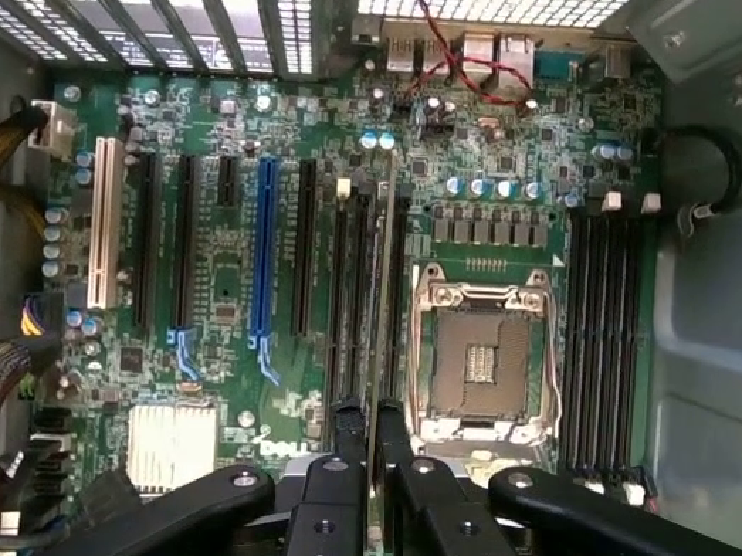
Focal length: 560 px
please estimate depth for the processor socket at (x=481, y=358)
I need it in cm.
~29.0 cm
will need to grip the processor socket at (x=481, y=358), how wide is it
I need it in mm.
~49 mm
